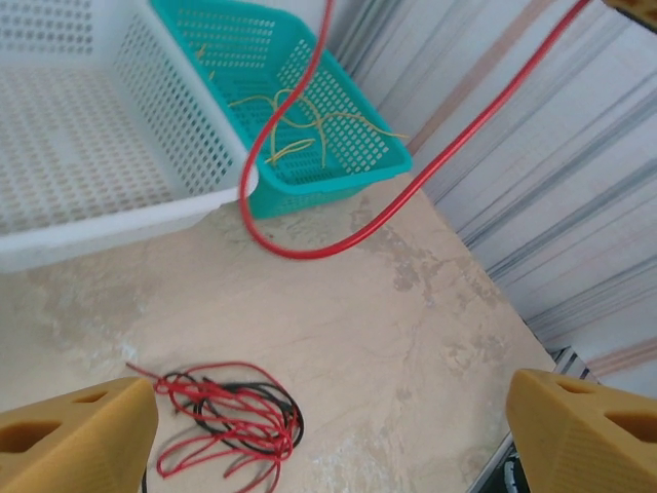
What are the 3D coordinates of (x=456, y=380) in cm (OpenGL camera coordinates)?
(17.6, -18.2, -53.1)

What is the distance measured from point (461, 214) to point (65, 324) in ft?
2.23

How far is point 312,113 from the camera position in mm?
672

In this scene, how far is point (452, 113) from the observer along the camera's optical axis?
2.480 feet

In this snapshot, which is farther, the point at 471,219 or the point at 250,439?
the point at 471,219

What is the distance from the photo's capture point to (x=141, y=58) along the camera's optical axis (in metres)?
0.49

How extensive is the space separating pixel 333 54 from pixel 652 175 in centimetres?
65.2

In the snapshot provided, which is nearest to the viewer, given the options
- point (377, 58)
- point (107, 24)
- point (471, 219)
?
point (107, 24)

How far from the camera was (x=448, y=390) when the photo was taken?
0.52 metres

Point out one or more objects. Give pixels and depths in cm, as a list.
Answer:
- table (390,339): 51.7 cm

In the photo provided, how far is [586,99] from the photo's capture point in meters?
0.60

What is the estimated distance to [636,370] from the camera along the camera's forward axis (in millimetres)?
641

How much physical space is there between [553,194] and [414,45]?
385 mm

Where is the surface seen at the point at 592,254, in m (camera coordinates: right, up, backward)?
(0.437, -0.017, -0.645)

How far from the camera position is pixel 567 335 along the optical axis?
0.70m

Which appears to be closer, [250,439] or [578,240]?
[250,439]

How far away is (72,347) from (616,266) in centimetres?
73.8

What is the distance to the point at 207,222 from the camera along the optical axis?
479 mm
